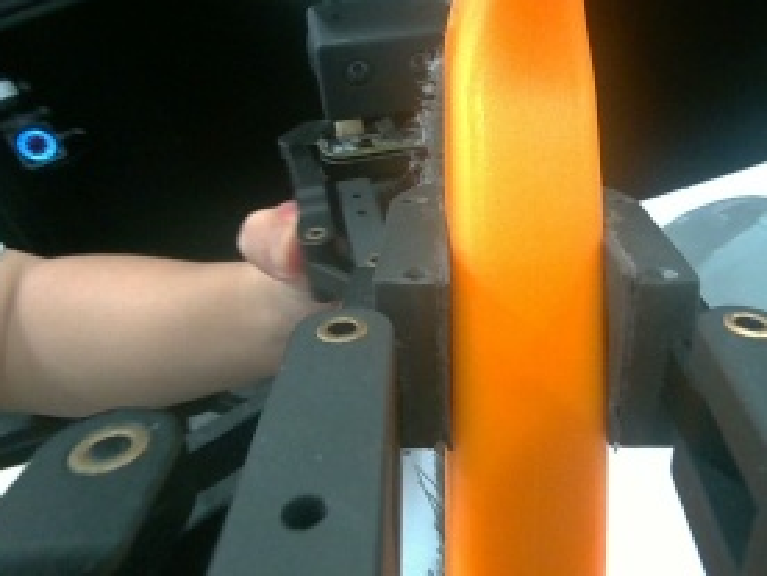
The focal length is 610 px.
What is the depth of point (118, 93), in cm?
96.9
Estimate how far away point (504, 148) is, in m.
0.084
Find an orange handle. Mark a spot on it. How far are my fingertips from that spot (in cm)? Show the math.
Where the fingertips would meet: pixel (513, 288), depth ≈ 11.2 cm
Orange handle: pixel (526, 457), depth ≈ 8.4 cm
Forward = object depth - fingertip depth = 8.4 - 11.2 = -2.8 cm
Right of the fingertips ≈ 0.0 cm
Down from the fingertips ≈ 2.2 cm
Distance = sqrt(forward^2 + right^2 + down^2) = sqrt((-2.8)^2 + 0.0^2 + 2.2^2) = 3.6 cm
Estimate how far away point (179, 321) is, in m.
0.337
